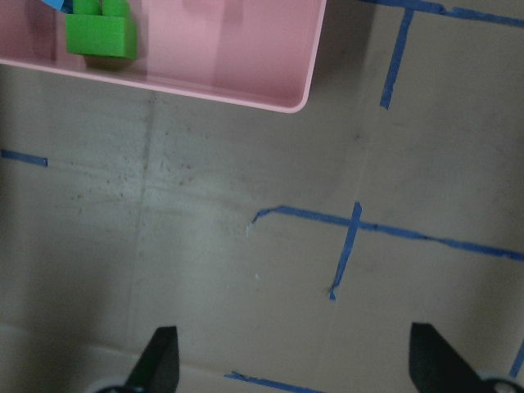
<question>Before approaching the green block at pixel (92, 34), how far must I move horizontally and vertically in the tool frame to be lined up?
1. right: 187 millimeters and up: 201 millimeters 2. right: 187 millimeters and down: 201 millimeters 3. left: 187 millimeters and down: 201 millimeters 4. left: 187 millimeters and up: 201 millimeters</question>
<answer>4. left: 187 millimeters and up: 201 millimeters</answer>
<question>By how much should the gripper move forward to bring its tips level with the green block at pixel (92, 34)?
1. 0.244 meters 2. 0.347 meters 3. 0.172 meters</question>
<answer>1. 0.244 meters</answer>
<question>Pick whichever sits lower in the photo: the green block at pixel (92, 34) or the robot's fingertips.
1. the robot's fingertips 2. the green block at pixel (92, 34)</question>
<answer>1. the robot's fingertips</answer>
